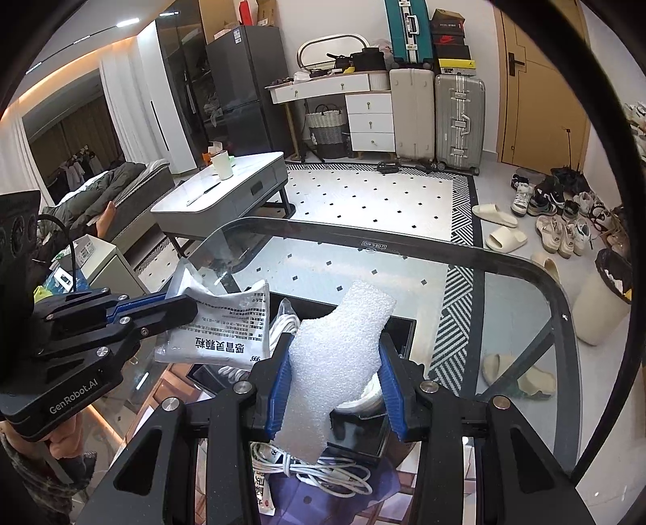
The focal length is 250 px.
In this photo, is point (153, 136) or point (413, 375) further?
point (153, 136)

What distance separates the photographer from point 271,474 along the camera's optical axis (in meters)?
0.18

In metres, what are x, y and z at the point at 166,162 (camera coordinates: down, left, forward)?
(-0.889, 1.282, 1.414)

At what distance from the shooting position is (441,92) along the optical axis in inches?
45.31

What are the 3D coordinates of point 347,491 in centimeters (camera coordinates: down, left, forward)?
(17.2, -1.0, 14.6)

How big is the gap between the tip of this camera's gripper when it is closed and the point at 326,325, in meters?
0.03

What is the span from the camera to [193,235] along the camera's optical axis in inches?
38.56

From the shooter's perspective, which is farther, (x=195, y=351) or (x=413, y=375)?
(x=195, y=351)

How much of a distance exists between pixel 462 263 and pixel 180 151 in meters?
3.35

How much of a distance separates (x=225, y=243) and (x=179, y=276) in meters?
0.41

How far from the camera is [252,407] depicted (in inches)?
2.83

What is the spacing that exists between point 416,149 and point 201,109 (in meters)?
2.24

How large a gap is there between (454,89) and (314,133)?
120.6cm

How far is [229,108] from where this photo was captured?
5.784 ft

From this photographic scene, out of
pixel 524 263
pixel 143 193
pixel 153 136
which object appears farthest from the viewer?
pixel 153 136

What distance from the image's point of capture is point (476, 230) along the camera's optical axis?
1.05 meters

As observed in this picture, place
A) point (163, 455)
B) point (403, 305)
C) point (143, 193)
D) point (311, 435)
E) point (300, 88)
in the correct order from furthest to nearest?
1. point (300, 88)
2. point (143, 193)
3. point (403, 305)
4. point (311, 435)
5. point (163, 455)

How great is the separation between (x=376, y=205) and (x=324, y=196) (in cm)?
34.9

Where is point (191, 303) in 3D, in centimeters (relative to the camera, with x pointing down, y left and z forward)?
(1.5, 8.9, 13.5)

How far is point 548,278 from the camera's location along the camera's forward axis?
290 mm

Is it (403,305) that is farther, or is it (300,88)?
(300,88)

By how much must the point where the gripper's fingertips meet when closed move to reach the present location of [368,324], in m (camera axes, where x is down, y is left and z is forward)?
(-0.017, -0.014, -0.024)

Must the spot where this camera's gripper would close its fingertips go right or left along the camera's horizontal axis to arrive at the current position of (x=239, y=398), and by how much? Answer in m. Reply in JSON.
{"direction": "left", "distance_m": 0.033}

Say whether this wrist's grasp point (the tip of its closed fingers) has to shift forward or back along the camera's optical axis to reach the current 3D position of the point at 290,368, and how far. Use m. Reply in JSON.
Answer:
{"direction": "back", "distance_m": 0.024}

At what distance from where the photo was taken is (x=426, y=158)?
1577 millimetres

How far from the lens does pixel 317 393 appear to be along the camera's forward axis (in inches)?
3.98

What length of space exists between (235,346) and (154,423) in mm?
95
